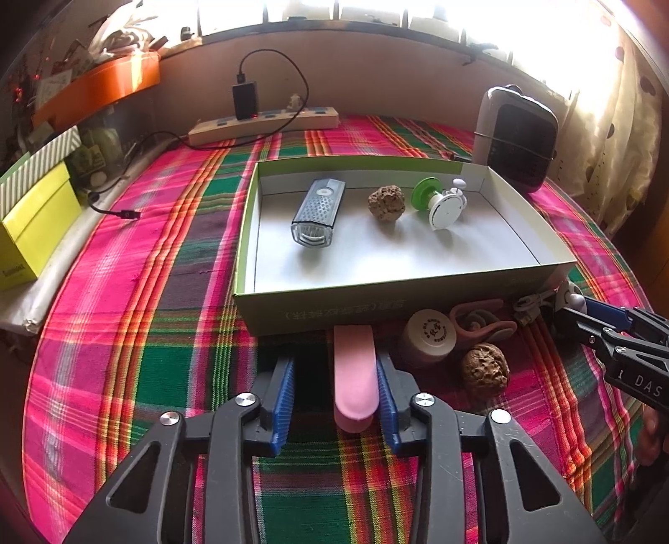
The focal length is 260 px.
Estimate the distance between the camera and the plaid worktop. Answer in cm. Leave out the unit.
12.6

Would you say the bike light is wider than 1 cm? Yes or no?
yes

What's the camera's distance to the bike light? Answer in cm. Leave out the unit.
16.2

